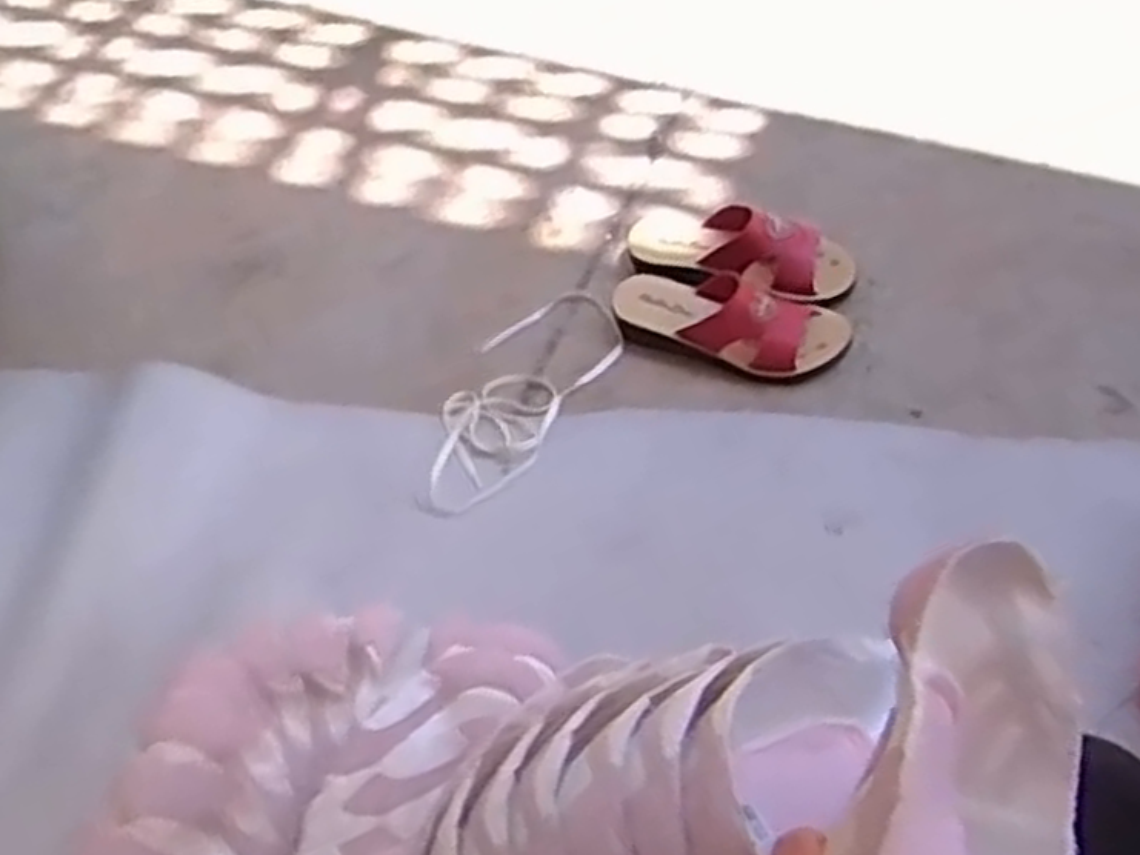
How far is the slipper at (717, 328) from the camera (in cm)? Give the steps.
Opposite edges: (618, 284), (841, 357)
True size across the line of sight ≈ 23.3 cm
Size in pixels = √((841 - 618)² + (357 - 284)²) = 235 px
Focal length ≈ 1190 px
Distance from the camera = focal length · true size / size in pixels = 1190 · 23.3 / 235 = 118.0 cm
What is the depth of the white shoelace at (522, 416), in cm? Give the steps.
Opposite edges: (595, 294), (424, 506)
True size across the line of sight ≈ 26.5 cm
Size in pixels = √((595 - 424)² + (506 - 294)²) = 272 px
Distance from the camera = focal length · true size / size in pixels = 1190 · 26.5 / 272 = 115.9 cm
